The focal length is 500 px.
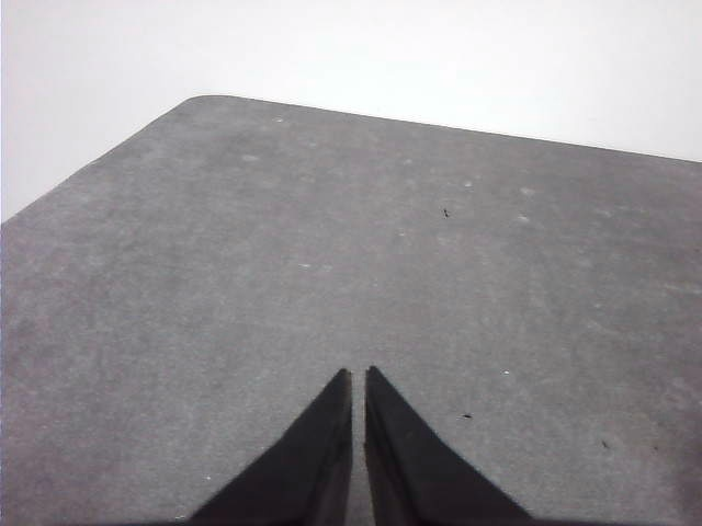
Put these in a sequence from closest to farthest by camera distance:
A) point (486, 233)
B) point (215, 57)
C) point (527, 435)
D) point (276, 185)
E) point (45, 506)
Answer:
point (45, 506) < point (527, 435) < point (486, 233) < point (276, 185) < point (215, 57)

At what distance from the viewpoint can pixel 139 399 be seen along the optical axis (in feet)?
0.83

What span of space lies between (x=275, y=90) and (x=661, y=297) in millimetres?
536

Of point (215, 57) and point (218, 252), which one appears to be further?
point (215, 57)

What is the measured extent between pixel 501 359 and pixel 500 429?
55mm

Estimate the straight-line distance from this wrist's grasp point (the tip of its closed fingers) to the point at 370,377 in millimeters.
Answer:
10

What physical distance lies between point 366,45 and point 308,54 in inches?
3.08

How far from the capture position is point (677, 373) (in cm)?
32.0

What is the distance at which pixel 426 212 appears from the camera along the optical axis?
0.47 meters

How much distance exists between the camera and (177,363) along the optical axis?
0.912 ft

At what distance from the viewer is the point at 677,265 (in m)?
0.44

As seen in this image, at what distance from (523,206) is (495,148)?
17.5cm

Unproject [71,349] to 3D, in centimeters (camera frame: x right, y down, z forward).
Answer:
(-15.9, 4.7, 27.8)

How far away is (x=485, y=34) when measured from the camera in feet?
2.09

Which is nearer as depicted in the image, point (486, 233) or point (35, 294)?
point (35, 294)

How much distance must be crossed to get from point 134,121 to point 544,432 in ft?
2.27

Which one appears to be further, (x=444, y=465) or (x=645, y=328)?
(x=645, y=328)

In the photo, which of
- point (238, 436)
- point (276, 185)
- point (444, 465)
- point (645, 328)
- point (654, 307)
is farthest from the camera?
point (276, 185)

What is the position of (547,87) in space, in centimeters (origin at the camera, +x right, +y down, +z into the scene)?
(25.1, -23.6, 66.8)

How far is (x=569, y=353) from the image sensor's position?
0.32 m

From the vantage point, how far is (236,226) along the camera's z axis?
411 mm

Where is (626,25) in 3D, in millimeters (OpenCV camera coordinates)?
(331, -295, 618)

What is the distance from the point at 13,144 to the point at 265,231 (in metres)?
0.57

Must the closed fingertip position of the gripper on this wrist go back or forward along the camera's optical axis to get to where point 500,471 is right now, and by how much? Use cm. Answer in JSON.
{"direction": "forward", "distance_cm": 12.0}

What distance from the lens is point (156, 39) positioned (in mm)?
668

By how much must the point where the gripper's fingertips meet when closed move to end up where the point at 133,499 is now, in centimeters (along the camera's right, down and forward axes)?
(-9.6, 7.0, 8.8)

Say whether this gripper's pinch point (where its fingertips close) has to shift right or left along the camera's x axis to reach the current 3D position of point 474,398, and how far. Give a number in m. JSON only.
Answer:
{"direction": "right", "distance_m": 0.064}
